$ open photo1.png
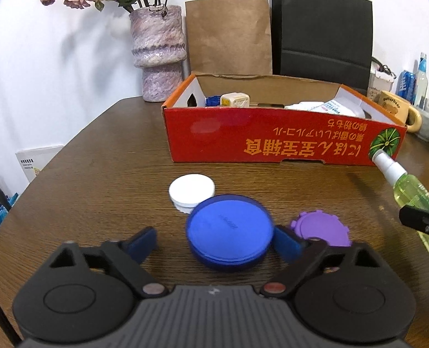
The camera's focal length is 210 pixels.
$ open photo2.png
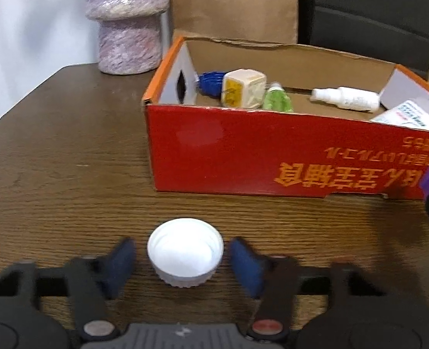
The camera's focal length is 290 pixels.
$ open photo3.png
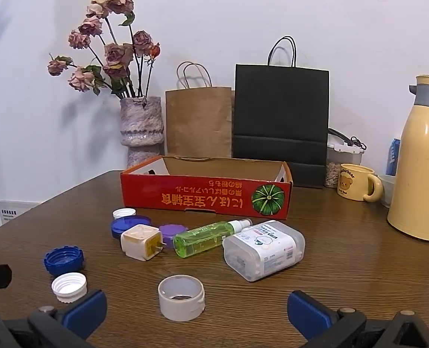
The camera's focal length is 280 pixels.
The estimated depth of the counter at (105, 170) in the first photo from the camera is 24.5 cm.
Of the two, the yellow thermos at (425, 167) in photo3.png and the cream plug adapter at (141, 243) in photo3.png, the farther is the yellow thermos.
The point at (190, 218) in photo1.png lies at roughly 15.0 cm from the camera.
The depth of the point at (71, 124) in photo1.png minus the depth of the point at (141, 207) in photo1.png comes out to 43.1 cm.
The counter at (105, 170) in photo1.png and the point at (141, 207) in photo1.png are 9.6 cm apart.
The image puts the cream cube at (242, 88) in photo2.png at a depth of 29.6 cm.
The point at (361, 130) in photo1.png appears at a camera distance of 20.1 cm.
